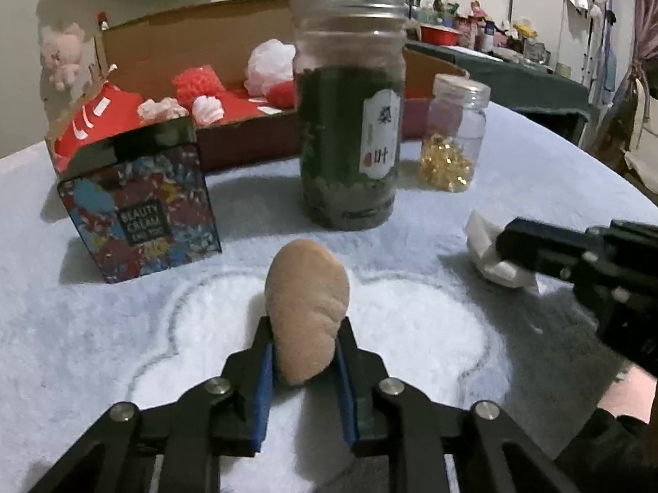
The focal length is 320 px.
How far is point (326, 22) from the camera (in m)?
0.11
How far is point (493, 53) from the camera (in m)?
0.92
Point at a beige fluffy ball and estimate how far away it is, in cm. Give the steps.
Location: (306, 287)
Edge pixels: (267, 312), (346, 312)
Span in the image = 346 - 267 = 79 px
True span: about 2.8 cm
Distance = focal length * true span / span in the image = 320 * 2.8 / 79 = 11.3 cm
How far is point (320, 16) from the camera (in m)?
0.11
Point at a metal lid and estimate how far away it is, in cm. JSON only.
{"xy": [335, 0], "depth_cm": 10.3}
